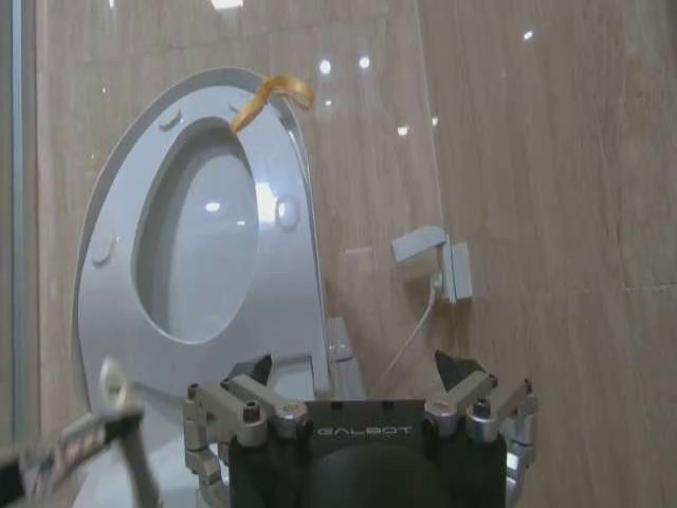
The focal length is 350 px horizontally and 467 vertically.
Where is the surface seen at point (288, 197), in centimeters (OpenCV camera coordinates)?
(-8.3, -7.3, 53.1)

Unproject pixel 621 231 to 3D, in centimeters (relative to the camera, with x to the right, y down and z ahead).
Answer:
(25.8, -2.0, 31.1)

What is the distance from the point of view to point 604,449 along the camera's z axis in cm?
35.5

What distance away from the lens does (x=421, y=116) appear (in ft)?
2.974

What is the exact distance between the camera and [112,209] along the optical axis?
0.566 metres

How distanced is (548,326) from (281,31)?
857 millimetres

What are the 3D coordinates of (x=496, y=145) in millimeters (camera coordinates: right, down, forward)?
(251, -139, 551)

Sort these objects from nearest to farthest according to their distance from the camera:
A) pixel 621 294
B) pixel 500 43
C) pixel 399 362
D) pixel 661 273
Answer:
pixel 661 273 → pixel 621 294 → pixel 500 43 → pixel 399 362

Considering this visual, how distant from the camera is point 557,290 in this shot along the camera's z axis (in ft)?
1.363

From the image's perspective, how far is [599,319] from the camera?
35.0 cm

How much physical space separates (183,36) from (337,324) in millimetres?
755

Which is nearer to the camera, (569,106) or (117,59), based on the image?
(569,106)

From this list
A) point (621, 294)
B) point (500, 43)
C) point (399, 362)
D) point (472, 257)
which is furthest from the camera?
point (399, 362)

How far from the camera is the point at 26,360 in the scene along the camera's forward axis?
848 millimetres

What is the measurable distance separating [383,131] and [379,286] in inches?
12.14

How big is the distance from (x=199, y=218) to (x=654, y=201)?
611mm

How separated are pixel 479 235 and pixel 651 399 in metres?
0.377

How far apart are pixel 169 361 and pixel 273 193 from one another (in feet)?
0.793

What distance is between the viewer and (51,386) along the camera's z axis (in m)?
0.837

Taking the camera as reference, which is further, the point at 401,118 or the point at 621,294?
the point at 401,118

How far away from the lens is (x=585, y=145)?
34.9 centimetres

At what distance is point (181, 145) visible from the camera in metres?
0.614

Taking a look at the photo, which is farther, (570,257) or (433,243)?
(433,243)
